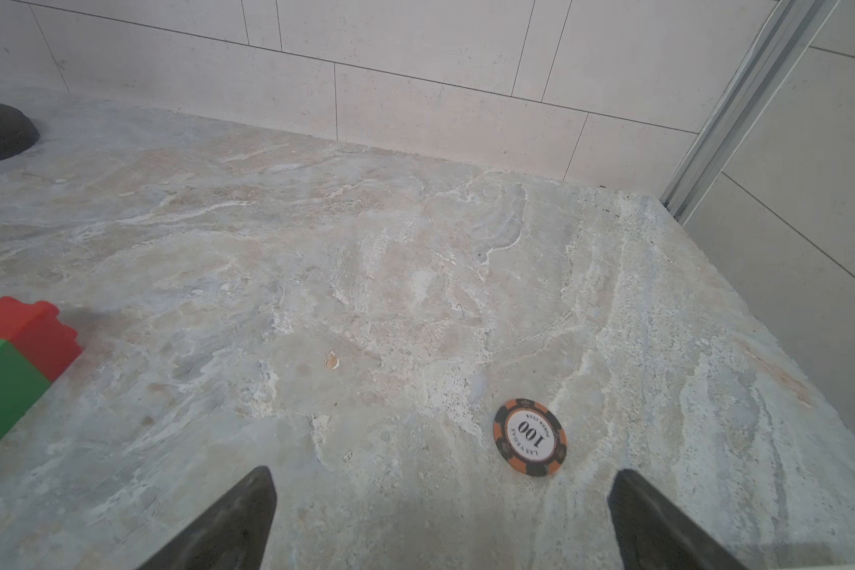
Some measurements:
Along where the gripper points, the separation between its tips and the poker chip at (529,436) is 7.0 cm.
The side-to-side move that centers the gripper on the poker chip at (529,436) is 4.5 cm to the right.
